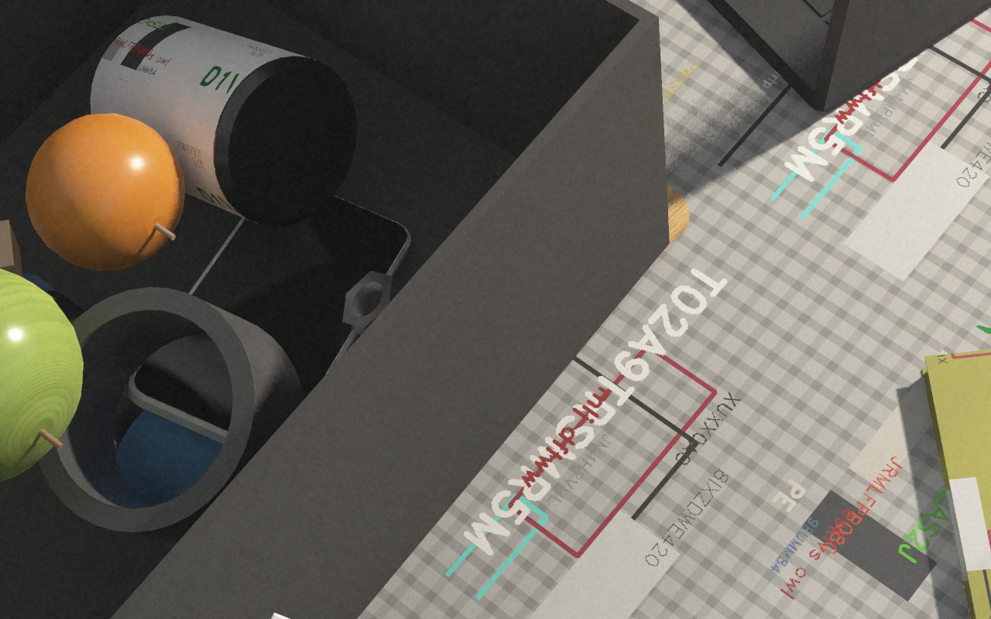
- depth order the spot at pixel [167, 483] vs the spot at pixel [752, 15] - farther: the spot at pixel [752, 15]
- the can at [234, 115] observed depth: 0.76 metres
- the spot at pixel [401, 548] camera range: 0.77 metres
- the spot at pixel [156, 80] depth value: 0.80 metres
- the spot at pixel [185, 211] depth from viewpoint: 0.87 metres
- the spot at pixel [327, 610] z distance from camera: 0.74 metres
- distance from camera to the spot at pixel [899, 169]: 0.84 metres
